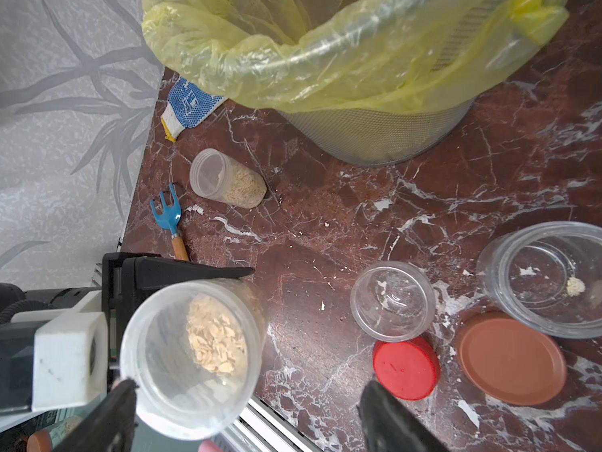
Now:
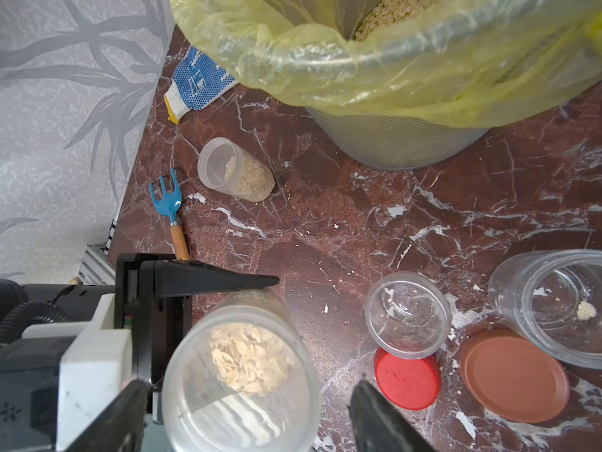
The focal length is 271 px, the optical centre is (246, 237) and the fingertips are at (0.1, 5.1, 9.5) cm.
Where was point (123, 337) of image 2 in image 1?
[94, 316]
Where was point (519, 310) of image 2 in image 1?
[498, 286]
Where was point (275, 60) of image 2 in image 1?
[226, 68]
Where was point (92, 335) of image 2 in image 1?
[69, 316]
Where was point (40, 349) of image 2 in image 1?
[21, 326]
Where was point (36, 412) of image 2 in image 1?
[14, 377]
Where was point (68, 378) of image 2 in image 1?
[42, 347]
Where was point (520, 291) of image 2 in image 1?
[497, 268]
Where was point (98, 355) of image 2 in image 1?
[68, 328]
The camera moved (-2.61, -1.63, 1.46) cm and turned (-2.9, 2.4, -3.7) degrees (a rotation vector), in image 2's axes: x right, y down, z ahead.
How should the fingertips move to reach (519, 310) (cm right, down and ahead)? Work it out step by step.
Match in image 1: (498, 286)
Lens distortion: small
Corrected for the turn = (498, 286) rotated by (2.9, -2.4, 3.7) degrees = (472, 285)
Disparity in x = 472 - 519 = -47 px
Pixels from centre = 472 - 246 = 226 px
Depth = (focal length · move right - pixels from centre · move ahead) / disparity = (271 · (-2.61) - 226 · 1.46) / (-47) = (-707.31 - 329.96) / (-47) = -1037.27 / (-47) = 22.1 cm
Right of the camera ≈ 22.4 cm
Down from the camera ≈ 5.5 cm
Offset = (right, down, depth) - fingertips = (22.4, 5.5, 22.1) - (0.1, 5.1, 9.5) = (22.3, 0.4, 12.6) cm
Would closing now pinch that exact spot? no
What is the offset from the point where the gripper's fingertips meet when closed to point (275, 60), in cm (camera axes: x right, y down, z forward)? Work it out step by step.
Match in image 1: (226, 68)
Lens distortion: small
Corrected for the turn = (226, 68) rotated by (2.9, -2.4, 3.7) degrees = (226, 46)
Disparity in x = 226 - 275 = -49 px
Pixels from centre = 226 - 246 = -20 px
Depth = (focal length · move right - pixels from centre · move ahead) / disparity = (271 · (-2.61) - (-20) · 1.46) / (-49) = (-707.31 - (-29.2)) / (-49) = -678.11 / (-49) = 13.8 cm
Right of the camera ≈ 1.5 cm
Down from the camera ≈ -8.4 cm
Offset = (right, down, depth) - fingertips = (1.5, -8.4, 13.8) - (0.1, 5.1, 9.5) = (1.4, -13.5, 4.3) cm
Would closing now pinch that exact spot? no
